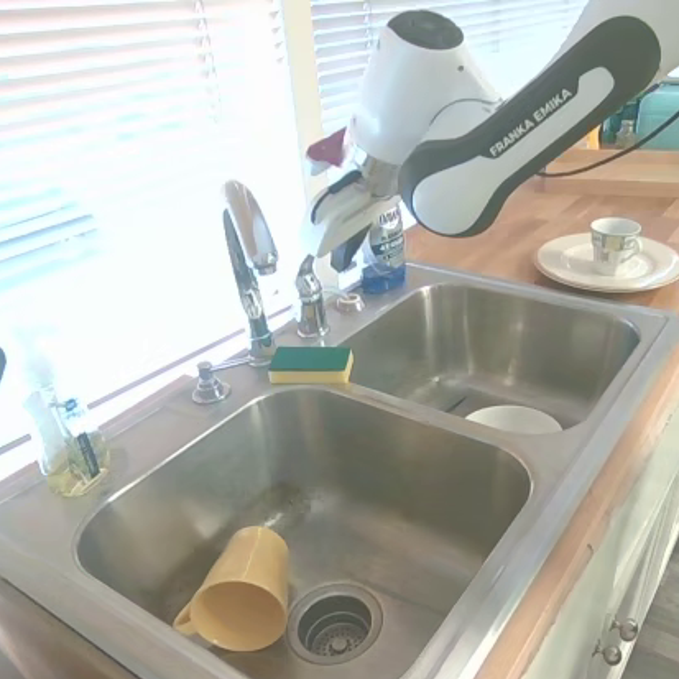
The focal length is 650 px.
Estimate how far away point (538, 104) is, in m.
0.524
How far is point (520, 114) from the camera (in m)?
0.533
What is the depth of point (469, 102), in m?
0.627
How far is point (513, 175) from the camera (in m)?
0.570
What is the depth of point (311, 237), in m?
0.718
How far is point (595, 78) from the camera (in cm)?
50.4
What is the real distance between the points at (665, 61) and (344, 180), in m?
0.334
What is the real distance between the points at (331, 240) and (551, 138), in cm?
28.9
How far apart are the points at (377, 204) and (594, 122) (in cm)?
31.2
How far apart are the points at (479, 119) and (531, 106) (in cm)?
9.4
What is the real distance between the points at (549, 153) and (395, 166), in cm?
19.7
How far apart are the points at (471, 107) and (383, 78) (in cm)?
8.7
